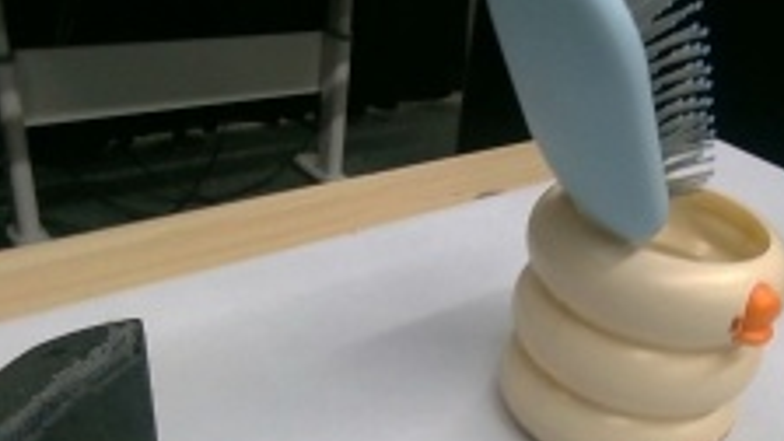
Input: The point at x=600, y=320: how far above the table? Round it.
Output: About 7 centimetres.
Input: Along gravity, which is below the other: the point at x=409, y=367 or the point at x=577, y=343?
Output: The point at x=409, y=367.
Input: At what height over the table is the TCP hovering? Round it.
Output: About 15 centimetres.
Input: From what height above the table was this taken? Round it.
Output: About 22 centimetres.
